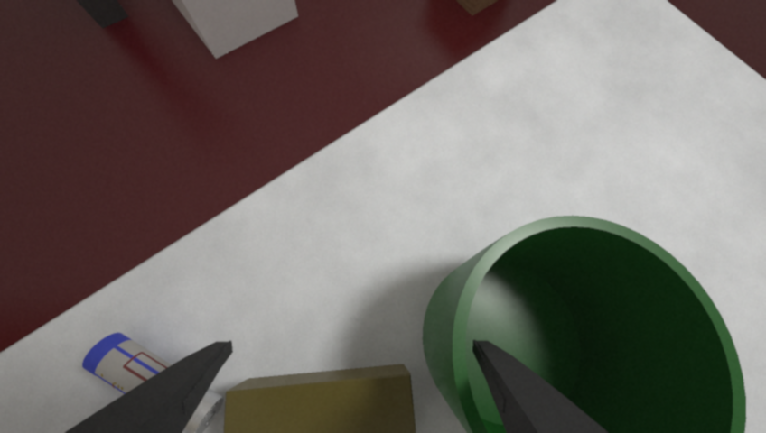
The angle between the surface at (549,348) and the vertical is 90°.
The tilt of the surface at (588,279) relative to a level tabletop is 87°.
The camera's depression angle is 73°.
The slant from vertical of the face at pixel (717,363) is 1°.
